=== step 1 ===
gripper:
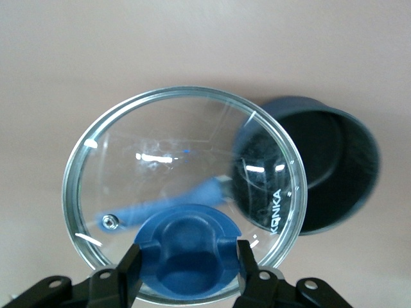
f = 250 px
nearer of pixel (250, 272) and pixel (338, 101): Pixel (250, 272).
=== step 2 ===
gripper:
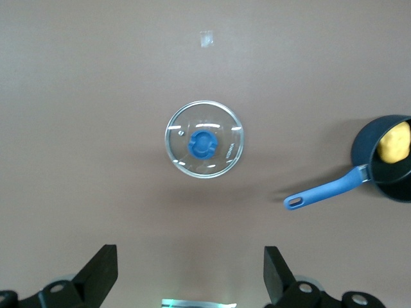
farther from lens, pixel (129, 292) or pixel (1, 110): Pixel (129, 292).
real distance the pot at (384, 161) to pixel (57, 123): 72 cm.
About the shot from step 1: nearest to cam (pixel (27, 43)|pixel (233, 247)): Pixel (233, 247).
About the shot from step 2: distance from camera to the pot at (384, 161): 54 cm.
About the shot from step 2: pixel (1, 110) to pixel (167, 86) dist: 38 cm.
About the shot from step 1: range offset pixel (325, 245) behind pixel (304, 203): 25 cm.
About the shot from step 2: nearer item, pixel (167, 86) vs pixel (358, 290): Pixel (167, 86).
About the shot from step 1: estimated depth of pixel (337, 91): 33 cm.
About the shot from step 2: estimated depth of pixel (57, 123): 55 cm.
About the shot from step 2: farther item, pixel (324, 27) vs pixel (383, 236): Pixel (383, 236).
